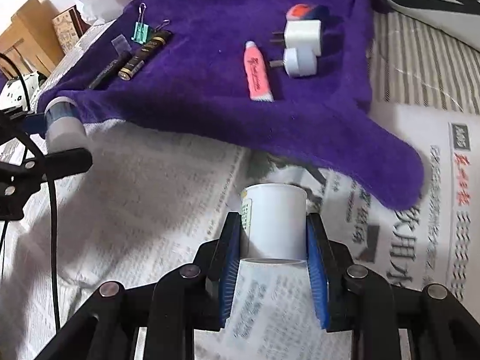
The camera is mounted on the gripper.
The physical width of the small white tube at <273, 211> comes out to 2.6 centimeters.
Along the camera's viewing axis, the small white tube at <273, 211> is 10.6 centimeters out.
